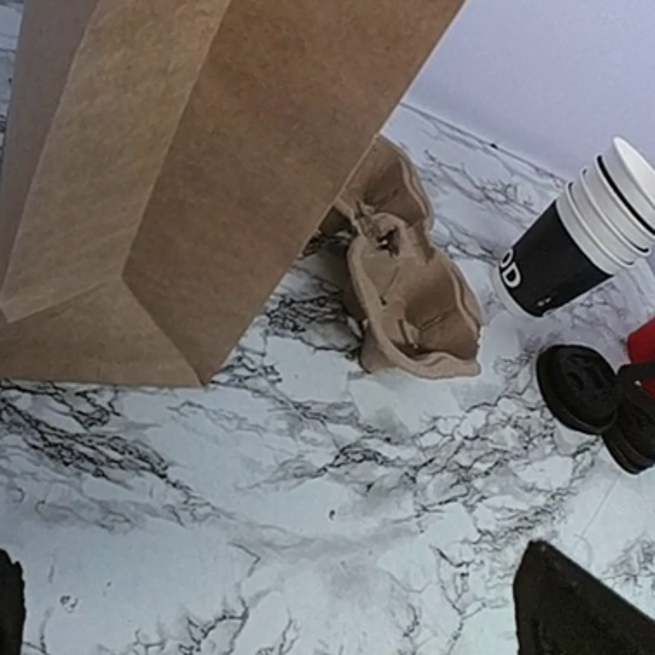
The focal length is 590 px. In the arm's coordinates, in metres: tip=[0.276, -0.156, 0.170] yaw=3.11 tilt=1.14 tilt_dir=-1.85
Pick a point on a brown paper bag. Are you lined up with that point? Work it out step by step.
Brown paper bag: at (217, 97)
Spot straight below the gripper: (87, 623)
Error right in the picture ≈ -0.011 m, ignoring height (the point only appears right of the landing spot because of the viewpoint)
Error up in the picture ≈ 0.145 m
Picture right, in the arm's axes = (cos(yaw), sin(yaw)) = (cos(3.11), sin(3.11)) = (-1.000, 0.032)
Picture up, in the arm's axes = (-sin(yaw), cos(yaw)) = (-0.032, -1.000)
Move = error right * picture right + error up * picture up = -0.011 * (-1.000, 0.032) + 0.145 * (-0.032, -1.000) = (0.006, -0.145) m
Target = tip + move = (0.276, -0.156) + (0.006, -0.145) = (0.282, -0.301) m
Distance to move = sqrt(0.006^2 + (-0.145)^2) = 0.145 m
Lined up (within 0.02 m)? 0.145 >= 0.02, so no
